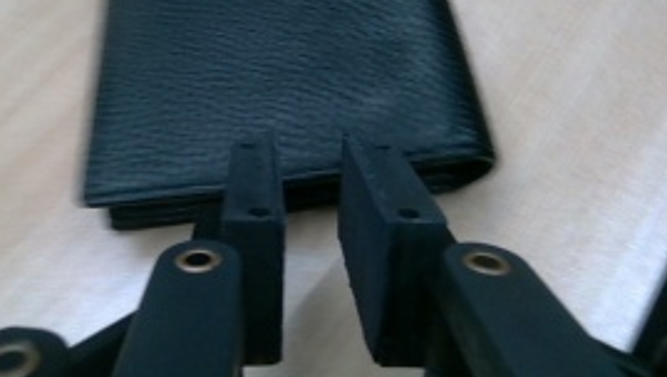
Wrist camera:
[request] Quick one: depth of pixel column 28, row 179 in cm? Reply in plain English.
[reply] Close to 14.1 centimeters.
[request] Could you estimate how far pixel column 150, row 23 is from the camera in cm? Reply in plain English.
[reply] It's about 15.1 centimeters away.
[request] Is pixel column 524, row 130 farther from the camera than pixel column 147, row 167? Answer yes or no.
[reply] yes
